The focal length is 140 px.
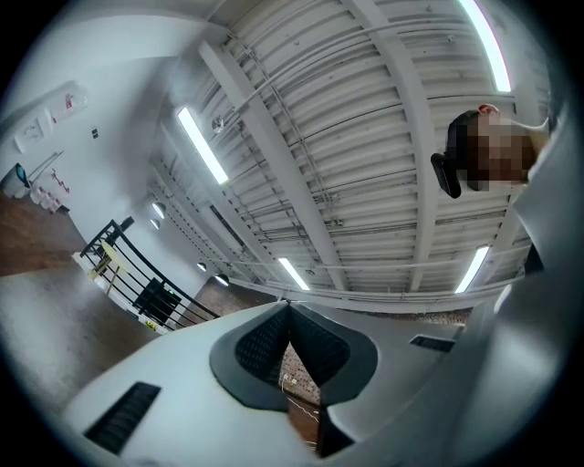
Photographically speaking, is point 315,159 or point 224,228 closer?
point 315,159

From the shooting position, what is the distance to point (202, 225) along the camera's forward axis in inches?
165.12

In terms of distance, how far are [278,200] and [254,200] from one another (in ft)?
1.909

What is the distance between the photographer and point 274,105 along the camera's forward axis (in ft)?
4.554

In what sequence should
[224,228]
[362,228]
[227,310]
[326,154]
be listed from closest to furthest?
[326,154] < [362,228] < [224,228] < [227,310]

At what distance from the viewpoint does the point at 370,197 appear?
67.97 inches

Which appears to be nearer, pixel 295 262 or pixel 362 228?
pixel 362 228

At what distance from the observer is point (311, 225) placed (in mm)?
2050

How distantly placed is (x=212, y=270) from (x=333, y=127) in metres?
6.940

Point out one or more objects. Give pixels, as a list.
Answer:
- black railing [157, 264]

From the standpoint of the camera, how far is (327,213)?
87.87 inches

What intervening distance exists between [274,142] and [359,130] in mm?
996

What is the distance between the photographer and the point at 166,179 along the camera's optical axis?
3.312 meters

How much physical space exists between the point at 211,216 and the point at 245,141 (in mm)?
2077

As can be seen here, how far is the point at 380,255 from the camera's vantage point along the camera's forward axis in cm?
233.9

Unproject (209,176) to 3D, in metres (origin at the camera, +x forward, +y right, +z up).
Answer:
(2.695, -1.753, 1.167)

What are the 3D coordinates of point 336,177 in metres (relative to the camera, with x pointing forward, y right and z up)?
(1.758, 0.649, 0.707)

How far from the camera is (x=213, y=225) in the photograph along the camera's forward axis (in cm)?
338.8
